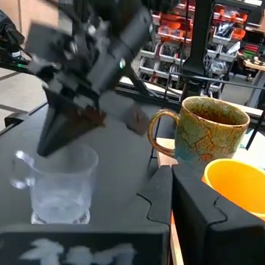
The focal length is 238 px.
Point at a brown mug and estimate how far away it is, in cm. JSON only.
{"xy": [208, 136], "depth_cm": 32.2}
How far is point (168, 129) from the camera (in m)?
0.617
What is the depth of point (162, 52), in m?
2.341
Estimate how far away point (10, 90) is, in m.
2.571
